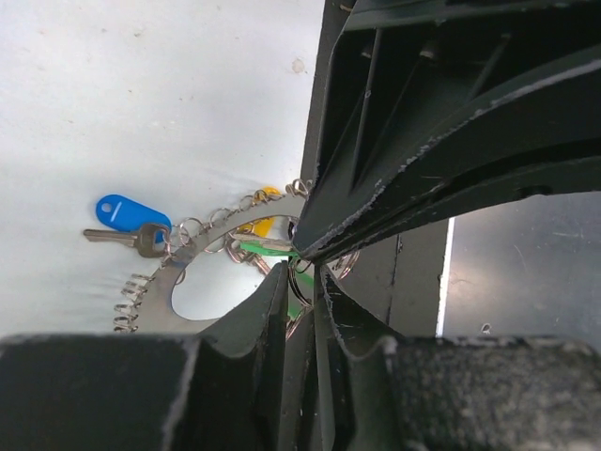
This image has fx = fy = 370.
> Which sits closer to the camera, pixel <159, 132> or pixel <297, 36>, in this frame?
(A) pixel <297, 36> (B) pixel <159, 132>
B
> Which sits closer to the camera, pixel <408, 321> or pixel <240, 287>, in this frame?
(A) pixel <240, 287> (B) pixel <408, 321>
A
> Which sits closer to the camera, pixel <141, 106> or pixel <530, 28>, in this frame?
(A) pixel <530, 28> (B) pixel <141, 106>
A
